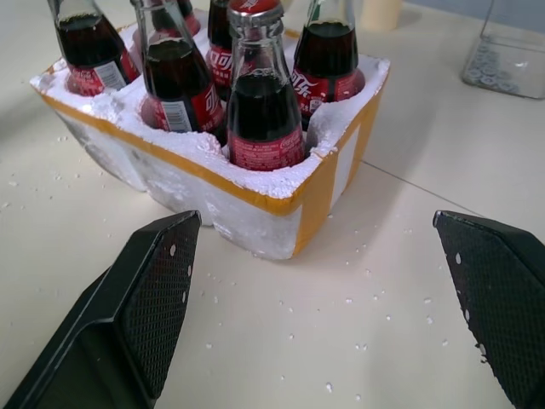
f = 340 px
The picture puts point (x=519, y=282) at a depth of 7 cm.
The distance from the camera to point (x=140, y=244) is 7 cm.
Along the camera's viewing axis, point (x=43, y=187) is 34 cm out.
The depth of point (x=99, y=186) exceeds that of point (x=188, y=113) by 11 cm.
Depth-wise, of point (x=357, y=245) and point (x=274, y=194), the nearer is point (x=274, y=194).
Between point (x=519, y=282) and point (x=188, y=113), the distance is 21 cm.
